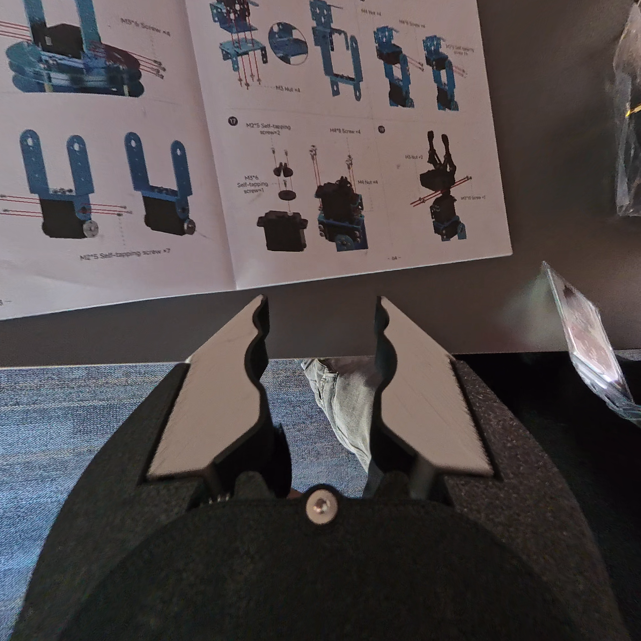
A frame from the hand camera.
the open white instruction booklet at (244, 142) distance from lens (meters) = 0.165
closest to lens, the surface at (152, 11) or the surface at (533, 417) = surface at (152, 11)
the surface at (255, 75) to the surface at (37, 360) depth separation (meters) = 0.027
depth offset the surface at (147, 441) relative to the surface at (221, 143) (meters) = -0.094
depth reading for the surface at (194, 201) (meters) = 0.156
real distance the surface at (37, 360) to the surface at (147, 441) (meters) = 0.122
